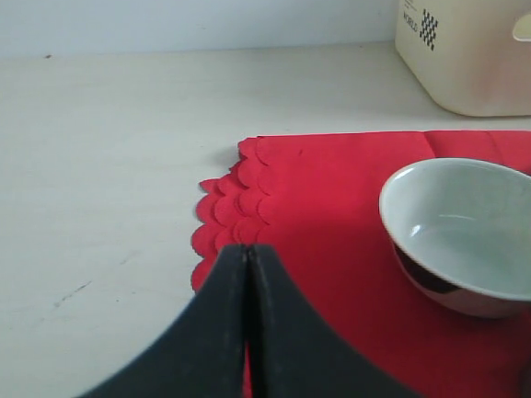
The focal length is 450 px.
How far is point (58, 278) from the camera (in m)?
0.329
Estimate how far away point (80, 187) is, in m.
0.415
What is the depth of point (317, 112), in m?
0.514
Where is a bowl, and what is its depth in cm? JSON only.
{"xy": [463, 233], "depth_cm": 32.8}
